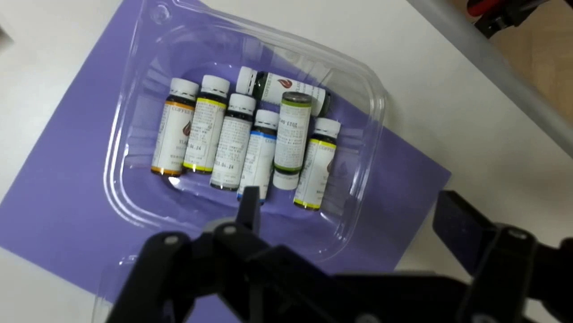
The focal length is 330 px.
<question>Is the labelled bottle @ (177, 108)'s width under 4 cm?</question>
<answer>yes</answer>
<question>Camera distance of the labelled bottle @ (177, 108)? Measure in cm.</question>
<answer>about 26.0 cm</answer>
